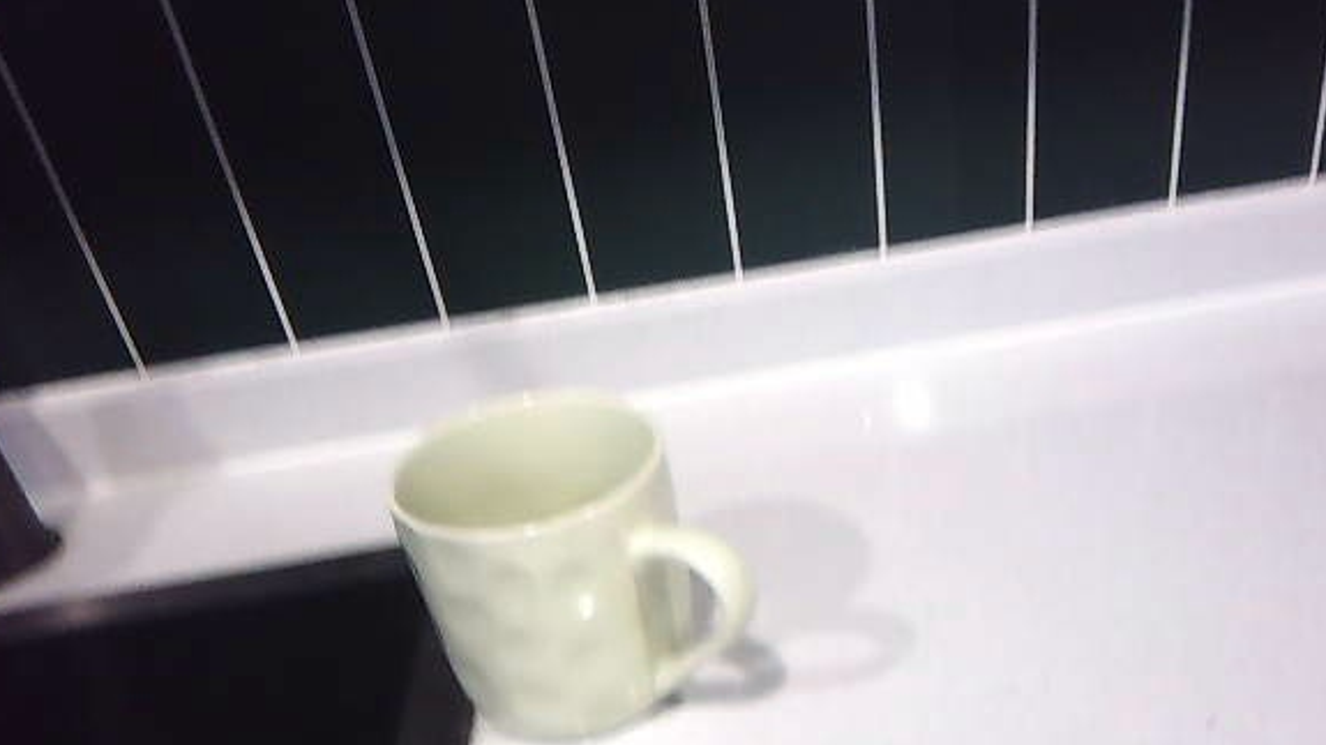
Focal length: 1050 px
Please compute the straight-line distance between the mug at x=550, y=566 and the white worktop at x=1078, y=651. [inches] Answer in a sentence.

The actual distance between the mug and the white worktop is close to 7.1 in.

In this image, is the mug narrower than 2 in?

No.

What distance separates the white worktop from the camera, in inches? Answer in a sentence.

In this image, the depth of the white worktop is roughly 14.0 in.

Tell me how far into the scene the mug sits, measured from the camera. [inches] Answer in a sentence.

Looking through the camera, the mug is about 12.0 in away.

